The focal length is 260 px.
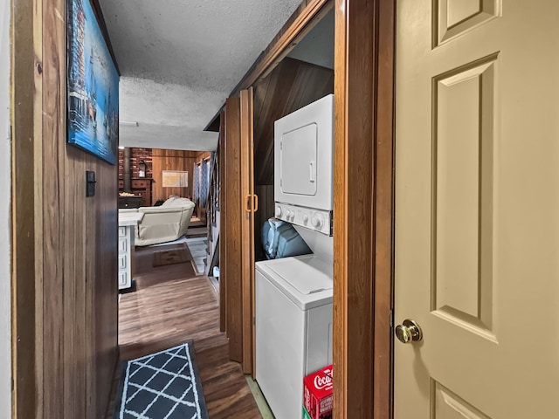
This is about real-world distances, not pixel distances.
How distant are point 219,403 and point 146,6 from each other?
226 cm

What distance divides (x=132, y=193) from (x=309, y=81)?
8.83m

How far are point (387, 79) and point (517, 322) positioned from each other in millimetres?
747

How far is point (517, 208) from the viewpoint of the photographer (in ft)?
1.82

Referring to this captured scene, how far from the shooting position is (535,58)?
1.69ft

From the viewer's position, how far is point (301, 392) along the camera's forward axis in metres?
1.26

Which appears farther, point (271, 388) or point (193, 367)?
point (193, 367)

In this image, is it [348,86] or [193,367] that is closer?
[348,86]

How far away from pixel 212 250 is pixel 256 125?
2.34 meters

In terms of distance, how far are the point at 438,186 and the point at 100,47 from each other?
57.5 inches

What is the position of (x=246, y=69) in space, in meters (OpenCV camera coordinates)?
(-0.23, -0.98, 1.81)

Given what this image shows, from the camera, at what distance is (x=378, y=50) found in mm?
875

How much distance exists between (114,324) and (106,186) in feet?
3.67

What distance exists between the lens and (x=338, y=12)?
0.89 metres

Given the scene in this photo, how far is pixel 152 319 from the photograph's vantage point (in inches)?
108

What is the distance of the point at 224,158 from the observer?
2258 millimetres

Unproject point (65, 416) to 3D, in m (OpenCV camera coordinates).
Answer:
(-0.70, 0.68, 0.84)

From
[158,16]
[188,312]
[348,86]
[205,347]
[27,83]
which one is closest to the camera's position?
[27,83]

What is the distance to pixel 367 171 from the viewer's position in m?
0.90

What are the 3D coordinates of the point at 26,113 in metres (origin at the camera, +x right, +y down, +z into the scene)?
(-0.55, -0.21, 0.56)

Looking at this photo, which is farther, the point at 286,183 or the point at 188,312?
the point at 188,312

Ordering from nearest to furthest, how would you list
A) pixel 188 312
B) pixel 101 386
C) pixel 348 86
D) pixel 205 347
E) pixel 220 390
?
pixel 348 86 < pixel 101 386 < pixel 220 390 < pixel 205 347 < pixel 188 312

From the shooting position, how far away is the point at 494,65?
0.58 meters
